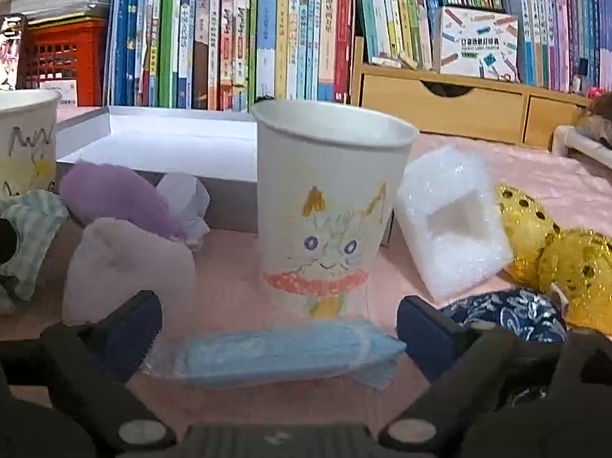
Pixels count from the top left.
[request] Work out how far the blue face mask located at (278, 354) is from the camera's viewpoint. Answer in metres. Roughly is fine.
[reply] approx. 0.12 metres
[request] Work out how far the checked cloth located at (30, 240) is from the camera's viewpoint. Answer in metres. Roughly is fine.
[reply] approx. 0.17 metres
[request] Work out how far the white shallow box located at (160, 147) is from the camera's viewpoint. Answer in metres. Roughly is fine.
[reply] approx. 0.46 metres
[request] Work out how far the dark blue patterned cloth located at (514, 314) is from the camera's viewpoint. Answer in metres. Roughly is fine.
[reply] approx. 0.16 metres
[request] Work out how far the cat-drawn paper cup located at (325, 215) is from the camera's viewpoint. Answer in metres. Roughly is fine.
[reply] approx. 0.18 metres
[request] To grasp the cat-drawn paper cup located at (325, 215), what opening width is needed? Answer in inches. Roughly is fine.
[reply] approx. 2 inches
